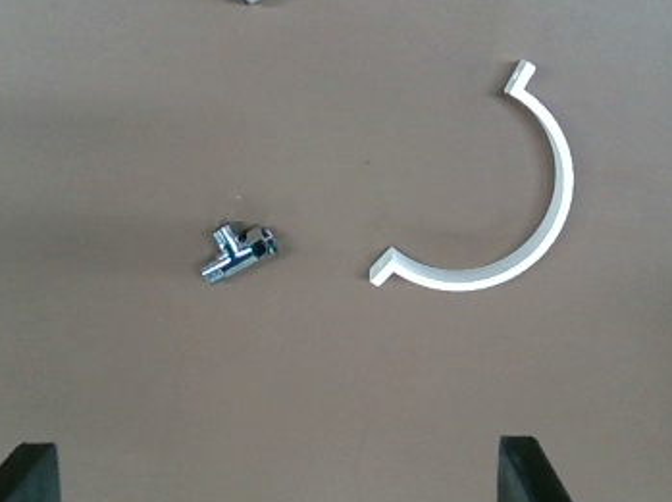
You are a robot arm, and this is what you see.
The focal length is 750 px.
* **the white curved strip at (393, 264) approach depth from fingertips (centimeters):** 39
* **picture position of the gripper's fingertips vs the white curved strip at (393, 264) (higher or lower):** lower
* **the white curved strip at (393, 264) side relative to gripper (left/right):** right
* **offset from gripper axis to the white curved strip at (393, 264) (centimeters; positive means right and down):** [6, 4]
